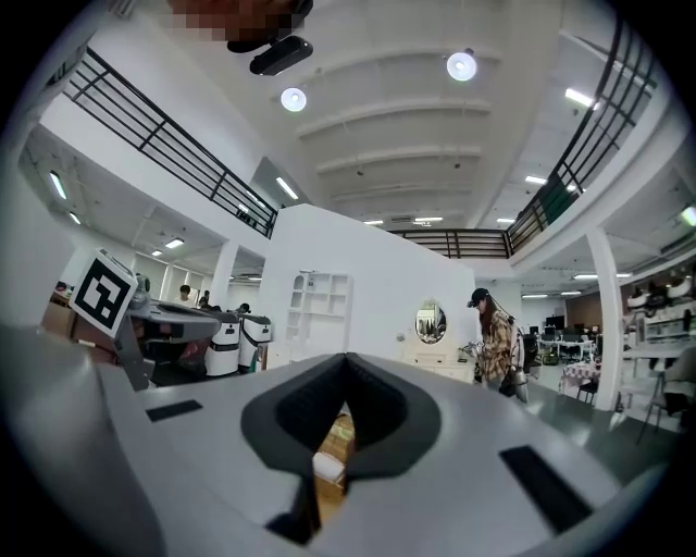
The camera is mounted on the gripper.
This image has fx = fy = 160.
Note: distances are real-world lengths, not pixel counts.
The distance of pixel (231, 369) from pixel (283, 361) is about 2.7ft.
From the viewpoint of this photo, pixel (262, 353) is 6.8ft away.
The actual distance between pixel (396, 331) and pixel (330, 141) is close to 17.7ft.
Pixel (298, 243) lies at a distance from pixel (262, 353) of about 6.7ft.
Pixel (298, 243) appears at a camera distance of 10.2ft.
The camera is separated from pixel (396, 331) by 7.2ft.
